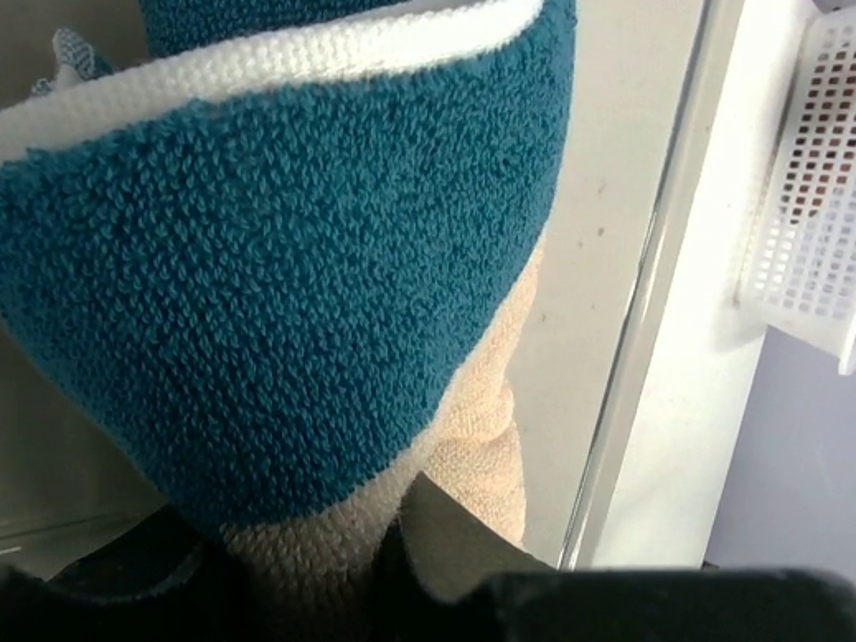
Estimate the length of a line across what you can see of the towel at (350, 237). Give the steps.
Actual size ≈ 7.4 cm
Edge pixels: (105, 428), (572, 66)
Size in pixels = √((572 - 105)² + (428 - 66)²) = 591 px
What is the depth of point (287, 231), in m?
0.067
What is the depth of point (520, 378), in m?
0.354
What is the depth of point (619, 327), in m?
0.438
